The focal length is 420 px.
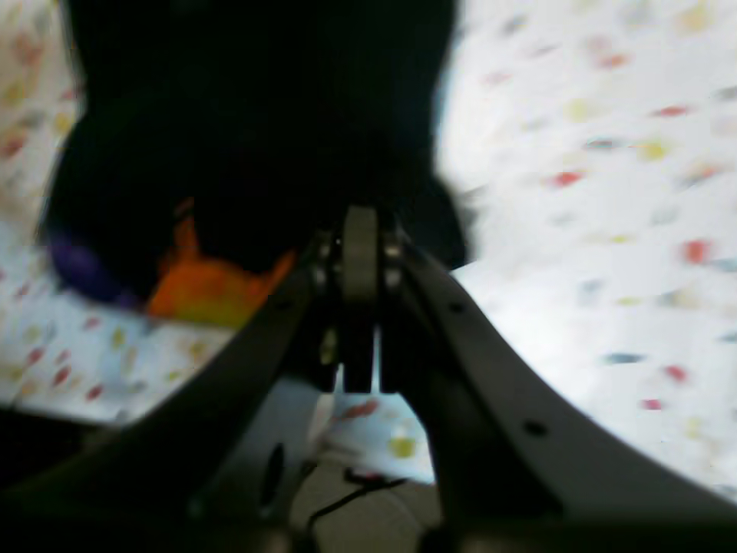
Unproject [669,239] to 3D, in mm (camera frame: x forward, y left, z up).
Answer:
(198, -142, 17)

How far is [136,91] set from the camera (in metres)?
0.225

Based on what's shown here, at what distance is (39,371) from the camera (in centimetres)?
26.2

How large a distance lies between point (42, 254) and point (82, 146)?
7.6cm

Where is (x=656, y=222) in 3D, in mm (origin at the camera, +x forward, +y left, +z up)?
(198, -136, 25)

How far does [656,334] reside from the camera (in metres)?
0.202

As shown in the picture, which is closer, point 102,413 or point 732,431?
point 732,431

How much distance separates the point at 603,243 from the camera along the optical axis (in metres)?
0.203

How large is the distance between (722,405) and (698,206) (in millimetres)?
95

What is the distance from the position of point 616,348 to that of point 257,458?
0.200m

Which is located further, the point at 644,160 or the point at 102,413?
the point at 102,413

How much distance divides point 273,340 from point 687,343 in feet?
0.694

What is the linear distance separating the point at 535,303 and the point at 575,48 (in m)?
0.123

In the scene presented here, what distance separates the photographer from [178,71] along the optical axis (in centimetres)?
22.2

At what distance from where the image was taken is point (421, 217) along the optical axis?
21.0cm

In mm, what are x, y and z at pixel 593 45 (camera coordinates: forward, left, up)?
(197, -105, 108)

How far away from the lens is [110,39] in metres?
0.229

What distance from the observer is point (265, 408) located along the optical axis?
0.062 meters

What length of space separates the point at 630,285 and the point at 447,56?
142 millimetres

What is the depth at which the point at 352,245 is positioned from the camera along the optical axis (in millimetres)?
96
